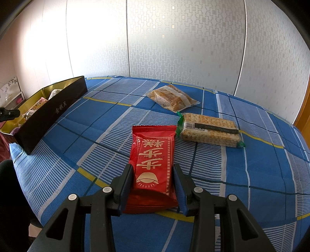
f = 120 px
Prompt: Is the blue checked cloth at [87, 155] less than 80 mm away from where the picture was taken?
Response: no

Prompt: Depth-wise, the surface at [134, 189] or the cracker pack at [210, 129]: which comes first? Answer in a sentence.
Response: That's the surface at [134, 189].

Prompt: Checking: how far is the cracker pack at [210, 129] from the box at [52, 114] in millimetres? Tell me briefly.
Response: 306 mm

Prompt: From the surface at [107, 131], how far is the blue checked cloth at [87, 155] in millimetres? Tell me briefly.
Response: Straight line: 50 mm.

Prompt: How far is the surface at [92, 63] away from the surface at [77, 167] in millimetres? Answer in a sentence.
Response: They're about 506 mm apart.

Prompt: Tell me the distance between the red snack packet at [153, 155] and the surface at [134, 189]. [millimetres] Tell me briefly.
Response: Straight line: 41 mm.

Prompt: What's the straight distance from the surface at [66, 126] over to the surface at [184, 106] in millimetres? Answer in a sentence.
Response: It comes to 232 mm.

